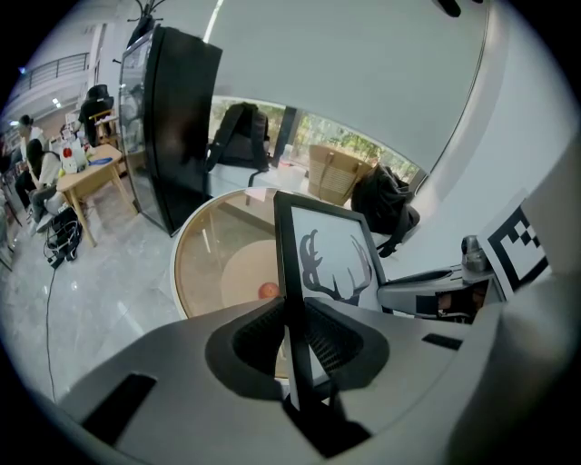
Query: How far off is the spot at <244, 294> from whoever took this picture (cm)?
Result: 44.8
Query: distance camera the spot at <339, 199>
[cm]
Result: 71.7
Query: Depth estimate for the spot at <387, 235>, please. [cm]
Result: 67.0
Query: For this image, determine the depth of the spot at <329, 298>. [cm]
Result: 12.0
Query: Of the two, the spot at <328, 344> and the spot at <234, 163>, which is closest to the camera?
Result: spot at <328, 344>
